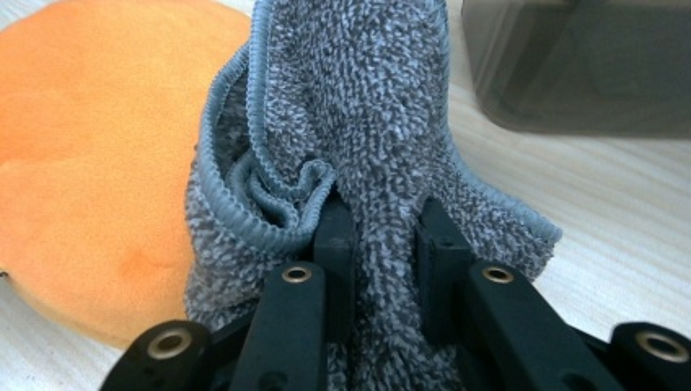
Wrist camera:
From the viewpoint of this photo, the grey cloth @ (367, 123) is 8.8 centimetres away.
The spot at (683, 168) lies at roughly 19.7 centimetres from the camera.
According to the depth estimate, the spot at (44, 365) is 15.3 centimetres from the camera.
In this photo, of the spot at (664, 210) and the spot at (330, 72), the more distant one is the spot at (664, 210).
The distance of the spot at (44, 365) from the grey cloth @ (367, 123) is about 17.7 centimetres.
